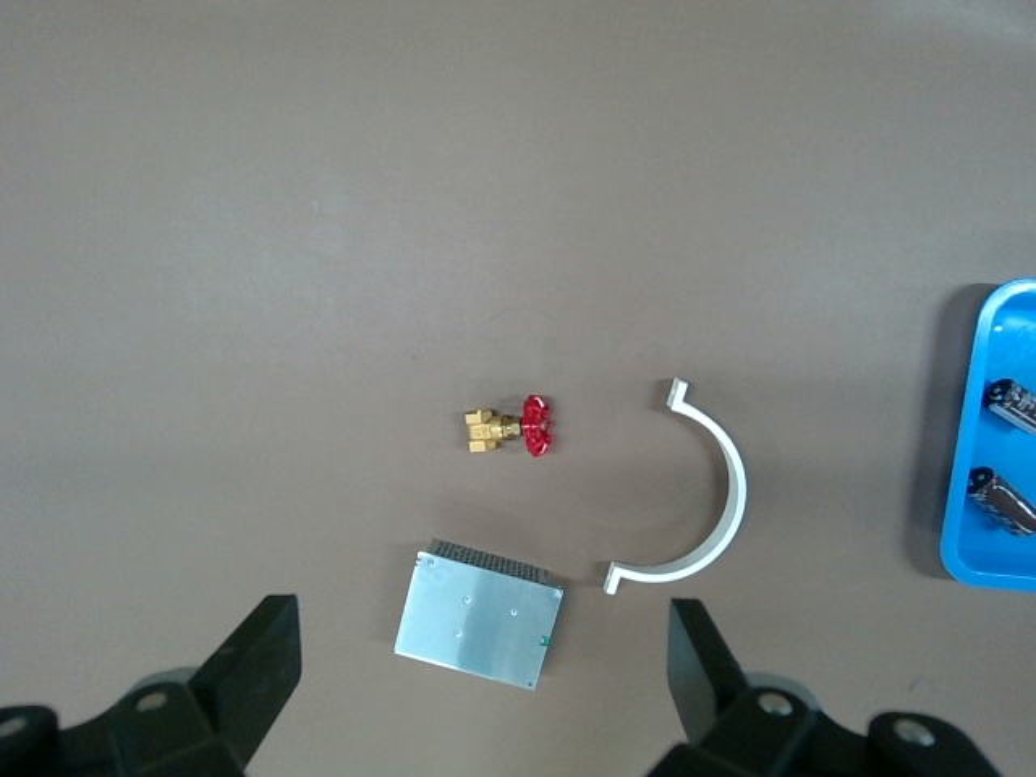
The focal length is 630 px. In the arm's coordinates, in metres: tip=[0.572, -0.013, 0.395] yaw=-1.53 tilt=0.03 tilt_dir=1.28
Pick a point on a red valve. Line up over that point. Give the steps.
Red valve: at (538, 421)
Spot straight below the gripper: (523, 436)
Error right in the picture ≈ 0.013 m
Error up in the picture ≈ 0.012 m
Picture right, in the arm's axes = (cos(yaw), sin(yaw)) = (cos(-1.53), sin(-1.53)) = (0.041, -0.999)
Picture up, in the arm's axes = (-sin(yaw), cos(yaw)) = (0.999, 0.041)
Move = error right · picture right + error up · picture up = 0.013 · (0.041, -0.999) + 0.012 · (0.999, 0.041) = (0.013, -0.012) m
Goal = tip + move = (0.572, -0.013) + (0.013, -0.012) = (0.585, -0.025) m
Length of the move = √(0.013² + (-0.012)²) = 0.018 m
Lined up before moving (within 0.02 m)? 0.018 < 0.02, so yes
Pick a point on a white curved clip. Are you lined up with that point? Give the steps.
White curved clip: at (717, 541)
Spot straight below the gripper: (523, 436)
Error right in the picture ≈ 0.167 m
Error up in the picture ≈ -0.099 m
Picture right, in the arm's axes = (cos(yaw), sin(yaw)) = (cos(-1.53), sin(-1.53)) = (0.041, -0.999)
Picture up, in the arm's axes = (-sin(yaw), cos(yaw)) = (0.999, 0.041)
Move = error right · picture right + error up · picture up = 0.167 · (0.041, -0.999) + (-0.099) · (0.999, 0.041) = (-0.092, -0.171) m
Goal = tip + move = (0.572, -0.013) + (-0.092, -0.171) = (0.480, -0.184) m
Length of the move = √((-0.092)² + (-0.171)²) = 0.194 m
Lined up (within 0.02 m)? 0.194 ≥ 0.02, so no
